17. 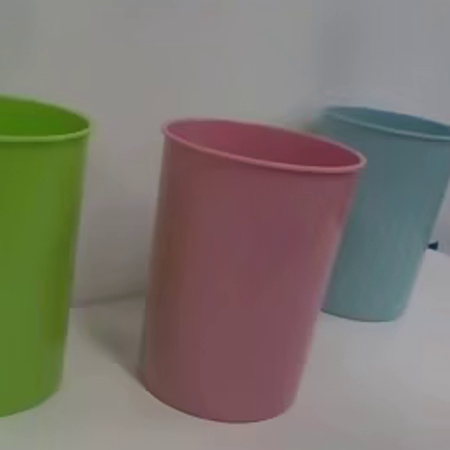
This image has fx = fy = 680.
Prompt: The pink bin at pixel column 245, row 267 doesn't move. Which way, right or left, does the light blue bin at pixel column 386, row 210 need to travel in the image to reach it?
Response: left

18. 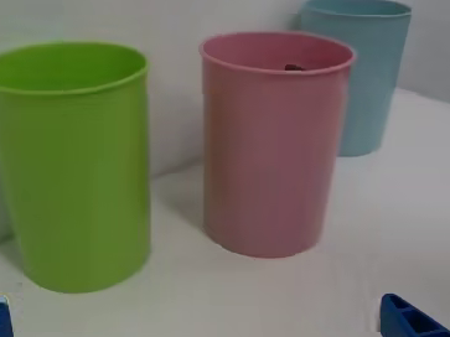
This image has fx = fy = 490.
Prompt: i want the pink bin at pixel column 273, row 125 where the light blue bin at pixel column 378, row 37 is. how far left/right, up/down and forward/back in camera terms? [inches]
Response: 7.2 right, then 5.9 up, then 8.4 forward

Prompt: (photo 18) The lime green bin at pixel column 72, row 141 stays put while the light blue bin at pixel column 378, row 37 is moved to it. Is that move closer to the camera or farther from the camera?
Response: closer

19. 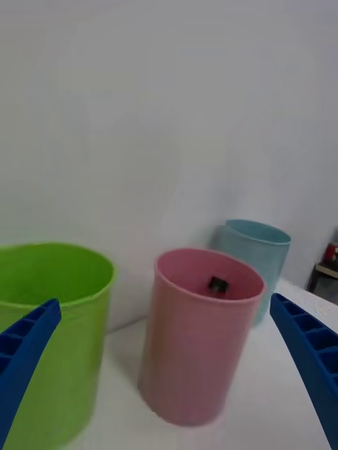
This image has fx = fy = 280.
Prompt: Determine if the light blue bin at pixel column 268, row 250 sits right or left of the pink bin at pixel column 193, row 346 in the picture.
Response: right

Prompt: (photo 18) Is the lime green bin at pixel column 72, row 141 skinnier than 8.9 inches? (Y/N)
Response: Y

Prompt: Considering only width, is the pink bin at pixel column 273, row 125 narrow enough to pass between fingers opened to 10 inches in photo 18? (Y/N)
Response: Y

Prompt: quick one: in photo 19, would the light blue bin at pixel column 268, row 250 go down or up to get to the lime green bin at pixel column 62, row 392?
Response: down

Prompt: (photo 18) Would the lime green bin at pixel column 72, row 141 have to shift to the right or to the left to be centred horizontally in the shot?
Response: right

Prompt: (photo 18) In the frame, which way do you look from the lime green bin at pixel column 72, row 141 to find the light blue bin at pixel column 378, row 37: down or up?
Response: up

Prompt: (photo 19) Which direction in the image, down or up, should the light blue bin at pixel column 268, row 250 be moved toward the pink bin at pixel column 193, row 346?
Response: down

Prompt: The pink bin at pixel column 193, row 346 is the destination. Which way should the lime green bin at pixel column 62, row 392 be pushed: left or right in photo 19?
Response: right

